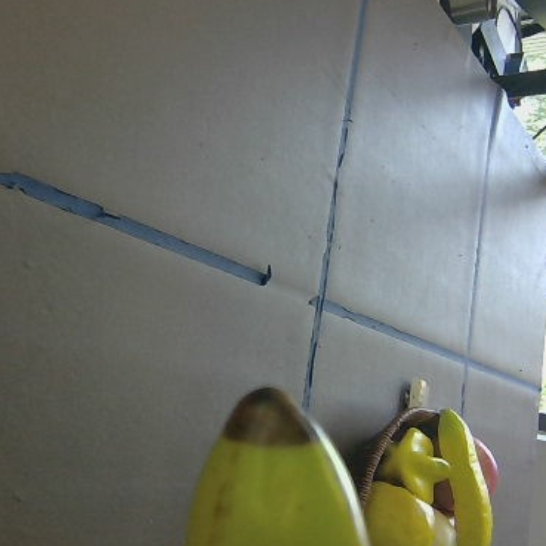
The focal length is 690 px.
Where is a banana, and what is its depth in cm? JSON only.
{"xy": [275, 523], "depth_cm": 15.6}
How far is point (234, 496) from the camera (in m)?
0.168
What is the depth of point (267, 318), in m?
0.556
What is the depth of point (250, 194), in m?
0.535
